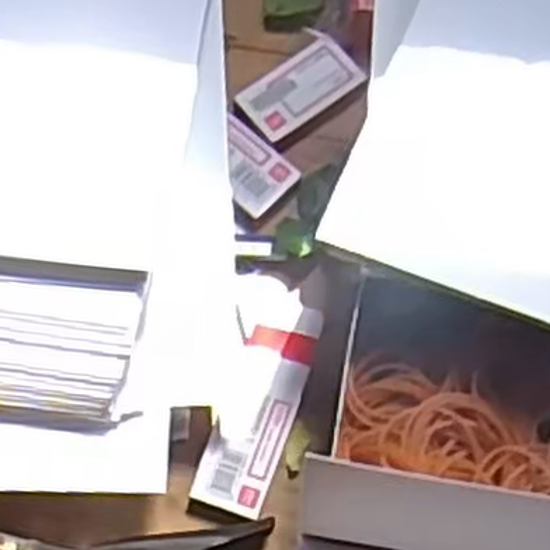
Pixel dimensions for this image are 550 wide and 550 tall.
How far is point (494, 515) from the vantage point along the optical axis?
365mm

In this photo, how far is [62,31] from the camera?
21.71 inches

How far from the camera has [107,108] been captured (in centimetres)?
51.4

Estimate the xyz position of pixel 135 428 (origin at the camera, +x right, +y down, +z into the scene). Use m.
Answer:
(-0.066, 0.073, 0.488)

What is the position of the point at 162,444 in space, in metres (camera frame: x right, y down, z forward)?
(-0.053, 0.080, 0.486)

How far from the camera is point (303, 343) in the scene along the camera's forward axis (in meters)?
0.543

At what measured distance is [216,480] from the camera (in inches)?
20.15

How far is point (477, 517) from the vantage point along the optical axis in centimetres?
36.5

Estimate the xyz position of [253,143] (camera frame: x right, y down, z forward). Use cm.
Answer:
(-1.2, -7.1, 58.9)

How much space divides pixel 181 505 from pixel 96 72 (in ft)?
0.716

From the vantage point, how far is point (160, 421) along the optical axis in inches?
19.32

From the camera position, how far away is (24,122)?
1.676 ft

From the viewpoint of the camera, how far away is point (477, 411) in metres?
0.463
